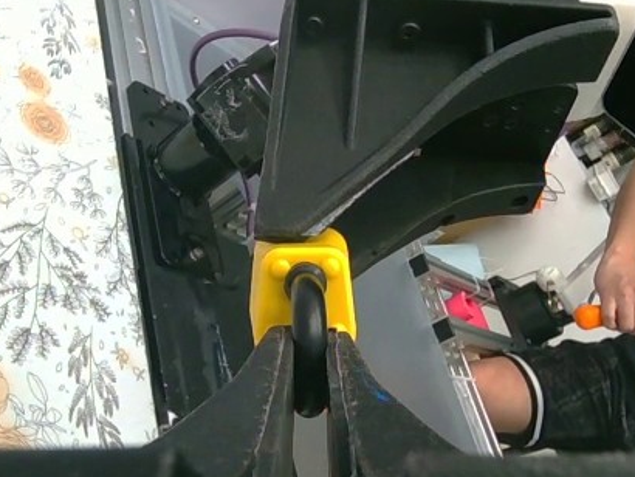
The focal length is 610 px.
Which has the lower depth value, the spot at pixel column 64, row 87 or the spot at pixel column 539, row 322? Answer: spot at pixel column 64, row 87
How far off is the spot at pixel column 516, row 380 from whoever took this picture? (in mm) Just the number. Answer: 940
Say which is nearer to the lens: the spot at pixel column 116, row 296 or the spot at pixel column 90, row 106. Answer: spot at pixel column 116, row 296
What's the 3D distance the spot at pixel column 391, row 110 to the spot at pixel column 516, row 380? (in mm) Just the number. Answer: 856
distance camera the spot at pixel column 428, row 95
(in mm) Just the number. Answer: 182
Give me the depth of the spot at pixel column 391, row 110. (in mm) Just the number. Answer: 178
